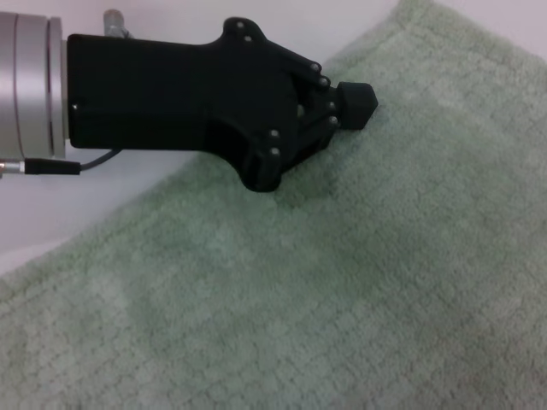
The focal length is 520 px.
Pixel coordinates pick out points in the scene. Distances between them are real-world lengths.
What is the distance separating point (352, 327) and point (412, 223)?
5.6 cm

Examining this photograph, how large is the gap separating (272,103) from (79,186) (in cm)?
12.0

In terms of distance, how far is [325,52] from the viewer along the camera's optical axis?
0.984 ft

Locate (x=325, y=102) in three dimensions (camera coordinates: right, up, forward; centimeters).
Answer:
(2.1, 4.8, 24.0)

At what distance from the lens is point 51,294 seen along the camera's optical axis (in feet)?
0.806

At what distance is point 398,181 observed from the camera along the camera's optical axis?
0.249 metres

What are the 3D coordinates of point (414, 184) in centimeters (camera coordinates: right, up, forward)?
(6.4, 1.0, 24.7)

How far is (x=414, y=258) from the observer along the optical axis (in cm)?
22.9

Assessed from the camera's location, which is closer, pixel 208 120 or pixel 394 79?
pixel 208 120

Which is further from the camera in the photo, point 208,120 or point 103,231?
point 103,231

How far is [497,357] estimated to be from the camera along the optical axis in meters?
0.205

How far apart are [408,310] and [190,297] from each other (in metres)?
0.096

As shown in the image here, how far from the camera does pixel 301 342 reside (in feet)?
0.715

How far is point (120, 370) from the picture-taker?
22.3 cm

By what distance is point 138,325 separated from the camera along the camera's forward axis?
23.2 centimetres

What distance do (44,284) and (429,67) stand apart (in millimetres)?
224

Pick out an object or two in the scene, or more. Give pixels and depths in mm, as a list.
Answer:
- towel (342, 282): 228 mm
